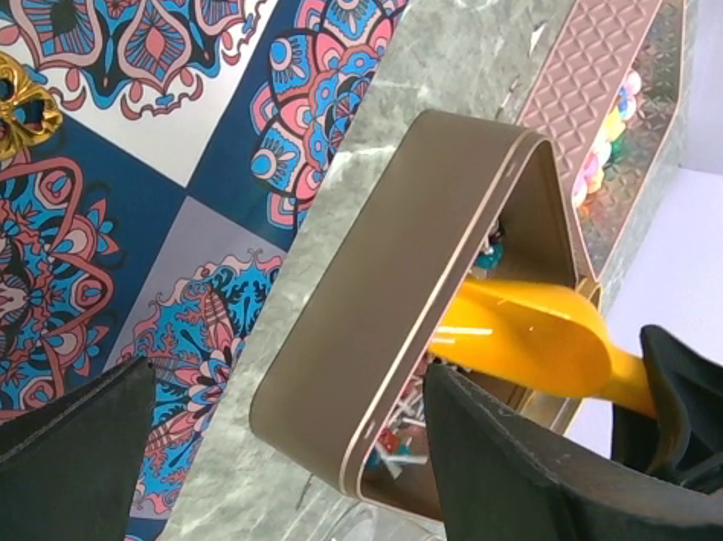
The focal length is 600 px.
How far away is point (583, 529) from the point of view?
0.064m

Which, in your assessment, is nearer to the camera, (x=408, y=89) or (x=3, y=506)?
(x=3, y=506)

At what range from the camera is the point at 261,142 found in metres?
0.212

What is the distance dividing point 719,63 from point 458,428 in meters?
0.815

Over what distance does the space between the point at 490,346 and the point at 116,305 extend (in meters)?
0.199

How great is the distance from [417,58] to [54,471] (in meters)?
0.241

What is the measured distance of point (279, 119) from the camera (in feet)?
0.707

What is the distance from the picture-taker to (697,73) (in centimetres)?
79.0

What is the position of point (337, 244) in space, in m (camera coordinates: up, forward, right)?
(0.012, 0.275, -0.011)

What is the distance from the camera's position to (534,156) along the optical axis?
28.4 cm

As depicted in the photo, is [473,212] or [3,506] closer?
[3,506]

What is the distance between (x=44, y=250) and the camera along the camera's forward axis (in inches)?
6.25

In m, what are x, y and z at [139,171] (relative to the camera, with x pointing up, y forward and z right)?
(0.030, 0.176, -0.067)

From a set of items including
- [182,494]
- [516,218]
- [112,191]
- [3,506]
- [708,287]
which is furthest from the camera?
[708,287]

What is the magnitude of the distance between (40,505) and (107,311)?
0.107 meters

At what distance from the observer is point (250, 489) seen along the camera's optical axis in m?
0.283

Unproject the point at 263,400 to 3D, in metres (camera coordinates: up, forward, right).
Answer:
(-0.055, 0.249, -0.042)

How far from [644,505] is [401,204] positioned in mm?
206

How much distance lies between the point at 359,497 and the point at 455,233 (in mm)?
113

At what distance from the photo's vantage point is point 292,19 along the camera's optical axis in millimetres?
206

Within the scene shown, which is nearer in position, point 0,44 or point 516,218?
point 0,44

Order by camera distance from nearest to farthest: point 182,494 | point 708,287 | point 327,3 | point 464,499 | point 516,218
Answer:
point 464,499
point 327,3
point 182,494
point 516,218
point 708,287

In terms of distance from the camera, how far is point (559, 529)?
0.229ft
